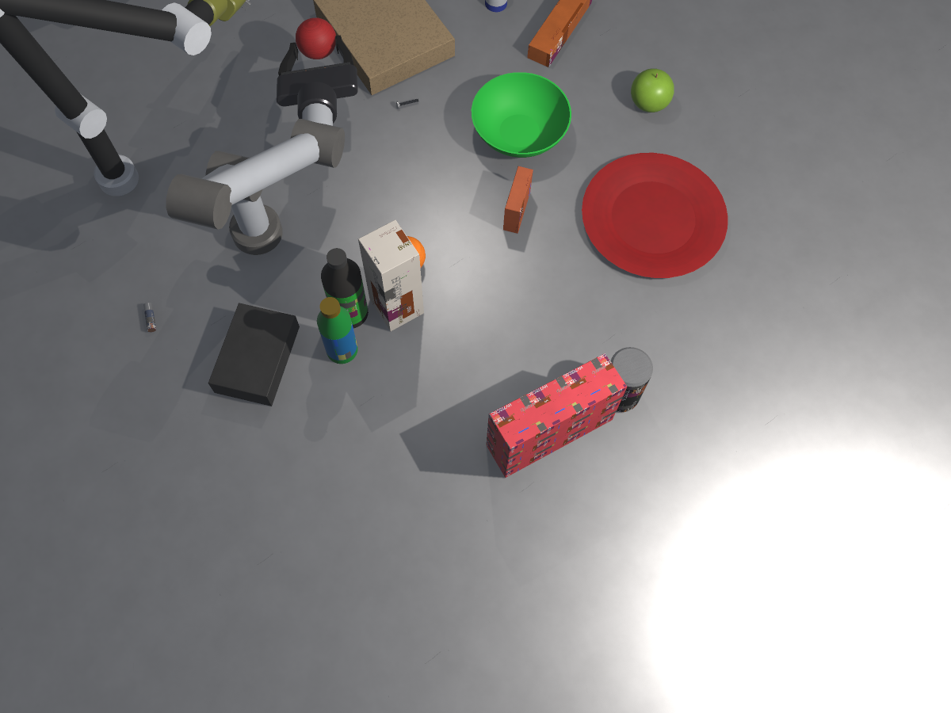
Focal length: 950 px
From this vantage point, how far off is the spot at (851, 607)?
Around 1.43 metres
What distance is the box seen at (254, 354) from the camera at?
Around 1.53 metres
Checking: how far is the bottle seen at (345, 285) from my camera right now?
Around 1.47 metres
please estimate depth for the battery seen at (150, 317)
Around 1.59 metres
The can seen at (632, 375) is how far from the camera?
Around 1.44 metres
Q: distance between the box seen at (254, 354) and the spot at (851, 607)?
Around 1.00 metres
Give me the depth of the spot at (676, 214).
Around 1.69 metres
